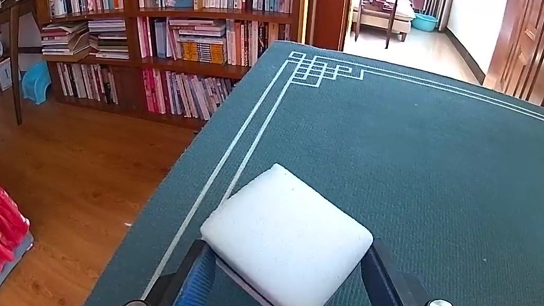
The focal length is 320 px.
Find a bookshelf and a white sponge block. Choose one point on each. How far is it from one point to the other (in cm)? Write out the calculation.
Bookshelf: pixel (128, 77), depth ≈ 146.9 cm
White sponge block: pixel (281, 238), depth ≈ 11.1 cm
Offset in the image plane ≈ 96.3 cm
Depth offset = 146.9 − 11.1 = 135.8 cm
Distance = √(offset in the image plane² + depth offset²) = √(96.3² + 135.8²) = 166.5 cm
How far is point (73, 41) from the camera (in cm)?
135.2
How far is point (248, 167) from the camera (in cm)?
21.2
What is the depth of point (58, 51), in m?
1.383
